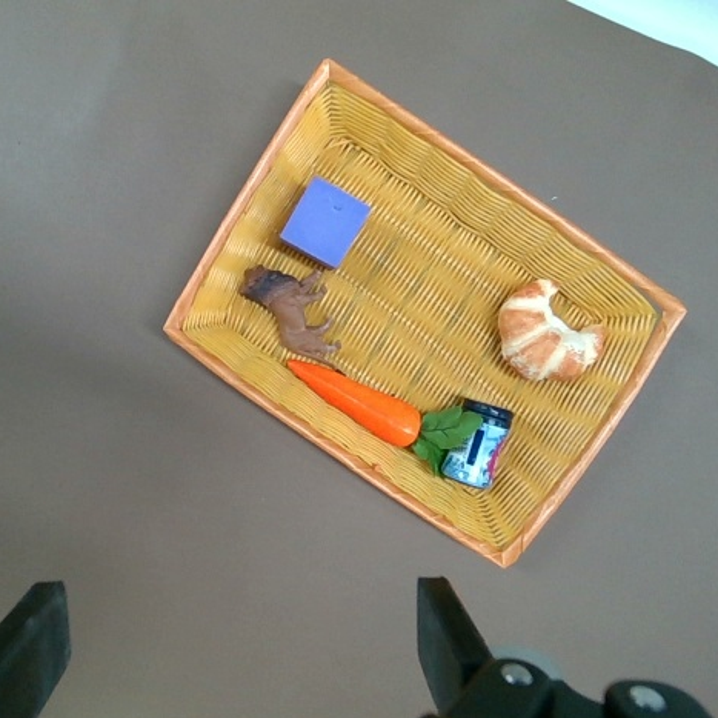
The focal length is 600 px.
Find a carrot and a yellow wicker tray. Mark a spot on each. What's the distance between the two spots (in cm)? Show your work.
Carrot: pixel (388, 415), depth: about 56.6 cm
Yellow wicker tray: pixel (452, 237), depth: about 58.1 cm
Difference in the image plane: about 18.5 cm
Depth difference = 58.1 - 56.6 = 1.5 cm
Distance = sqrt(difference in the image plane^2 + depth difference^2) = sqrt(18.5^2 + 1.5^2) = 18.6 cm
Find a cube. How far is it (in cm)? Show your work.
Position in the image: (322, 229)
Edge pixels: (307, 254), (343, 191)
Size in the image = sqrt((343 - 307)^2 + (254 - 191)^2) = 73 px
Actual size: about 6.3 cm
Distance from the camera = focal length * actual size / size in the image = 600 * 6.3 / 73 = 51.8 cm
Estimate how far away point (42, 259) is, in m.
0.609
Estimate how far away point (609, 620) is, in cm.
60.1
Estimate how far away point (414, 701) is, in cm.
61.6
